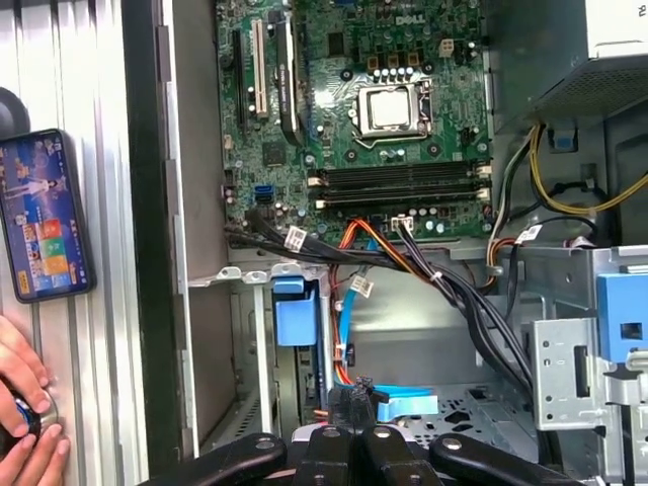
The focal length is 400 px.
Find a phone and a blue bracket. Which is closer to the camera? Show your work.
Phone: at (44, 223), depth ≈ 39.5 cm
Blue bracket: at (622, 293), depth ≈ 20.6 cm
Depths: 20.6 < 39.5
Closer to the camera: blue bracket
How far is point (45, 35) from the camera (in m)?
0.405
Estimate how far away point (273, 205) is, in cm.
37.0
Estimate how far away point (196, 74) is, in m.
0.324
